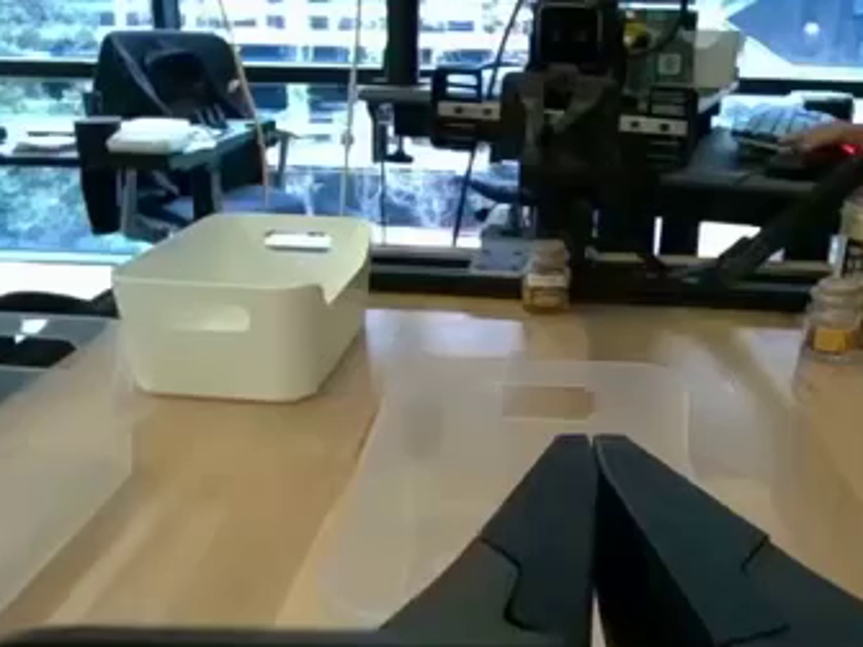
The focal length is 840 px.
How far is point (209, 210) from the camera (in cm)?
234.0
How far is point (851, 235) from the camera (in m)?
0.650
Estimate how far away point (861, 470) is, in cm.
47.5
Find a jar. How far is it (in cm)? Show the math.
Location: (833, 297)
Edges: (828, 356), (841, 278)
Apparent span = √((841 − 828)² + (356 − 278)²) = 79 px
Physical span ≈ 6.0 cm
Depth = focal length × physical span / apparent span = 840 × 6.0 / 79 = 63.8 cm
